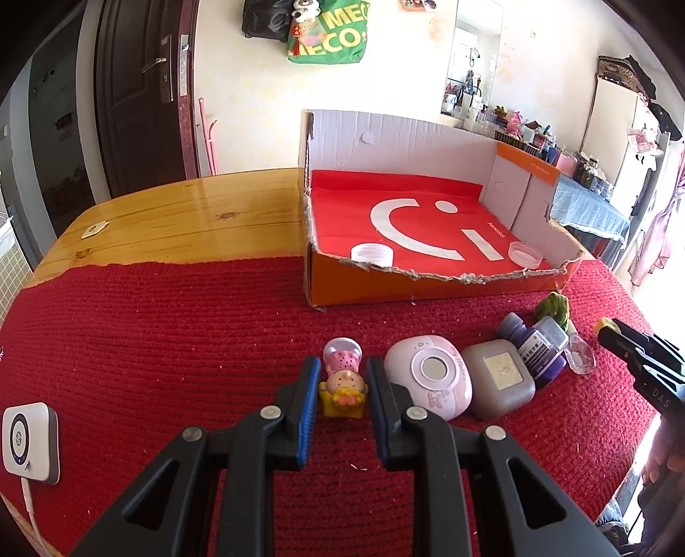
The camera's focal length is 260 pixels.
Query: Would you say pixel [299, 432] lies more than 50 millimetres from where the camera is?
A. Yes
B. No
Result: A. Yes
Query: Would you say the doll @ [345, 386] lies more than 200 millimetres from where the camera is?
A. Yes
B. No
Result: B. No
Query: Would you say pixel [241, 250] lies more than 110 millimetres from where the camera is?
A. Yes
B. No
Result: A. Yes
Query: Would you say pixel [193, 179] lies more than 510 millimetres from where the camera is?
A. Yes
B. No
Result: B. No
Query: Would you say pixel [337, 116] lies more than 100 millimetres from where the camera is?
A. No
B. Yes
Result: B. Yes
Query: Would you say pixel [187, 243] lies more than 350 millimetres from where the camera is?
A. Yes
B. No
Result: B. No
